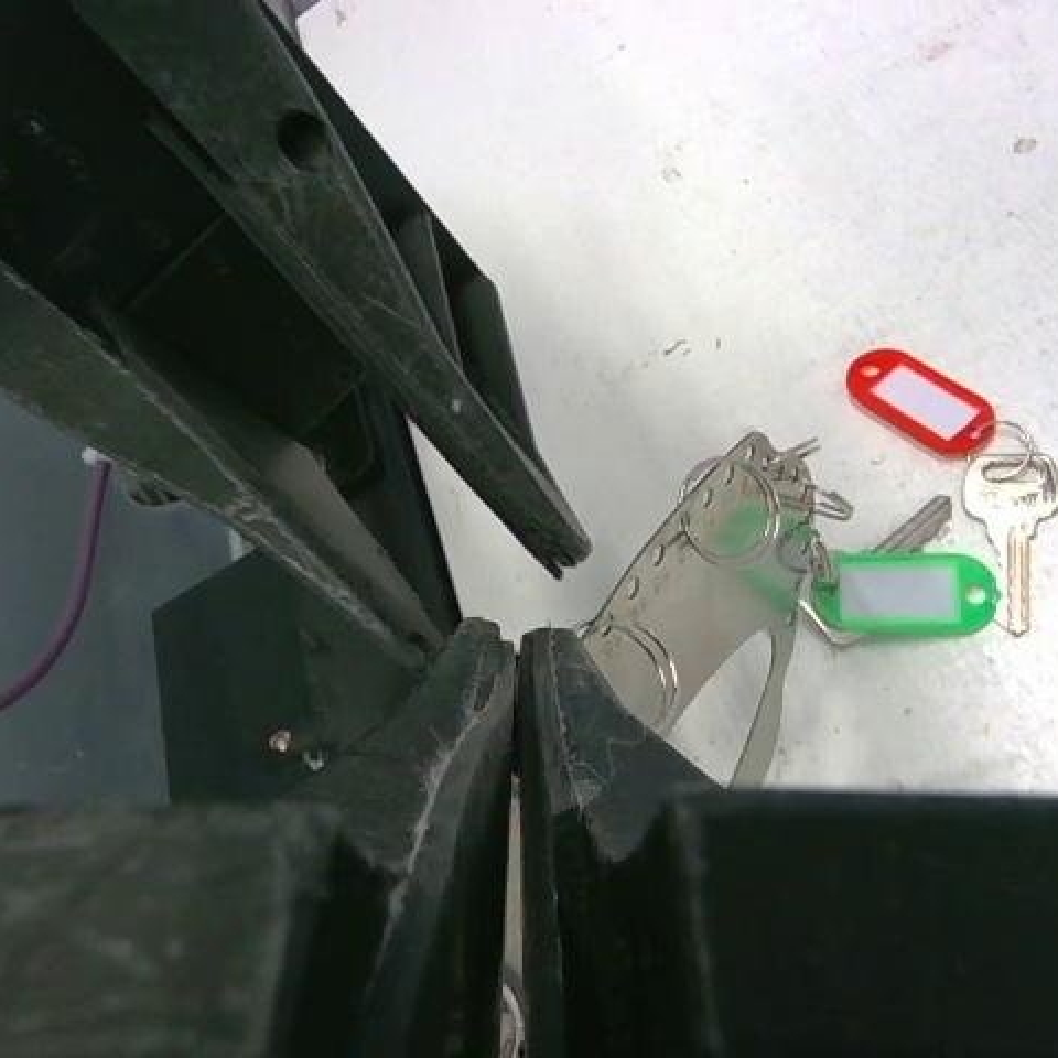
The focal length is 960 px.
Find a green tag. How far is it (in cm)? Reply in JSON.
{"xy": [902, 594], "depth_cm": 26.7}
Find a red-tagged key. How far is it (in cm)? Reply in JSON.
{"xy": [902, 391], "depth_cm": 29.5}
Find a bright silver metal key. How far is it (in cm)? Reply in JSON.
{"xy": [1012, 497], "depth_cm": 27.0}
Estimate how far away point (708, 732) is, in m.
0.283
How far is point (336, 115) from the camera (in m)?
0.169
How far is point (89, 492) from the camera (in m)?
0.471
